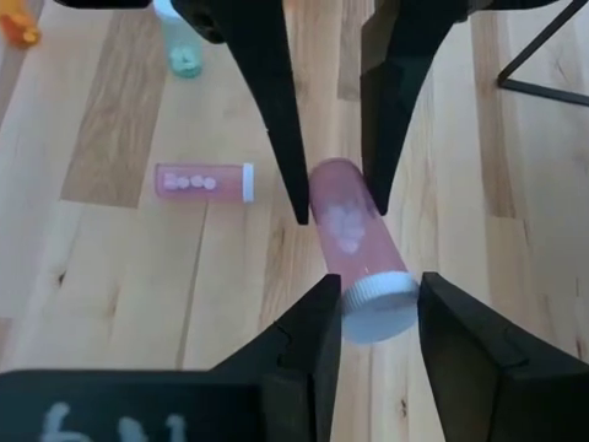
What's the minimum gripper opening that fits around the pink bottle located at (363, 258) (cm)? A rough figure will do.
2 cm.
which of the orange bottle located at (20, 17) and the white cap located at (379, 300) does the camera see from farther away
The orange bottle.
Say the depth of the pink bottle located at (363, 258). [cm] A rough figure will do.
11 cm.
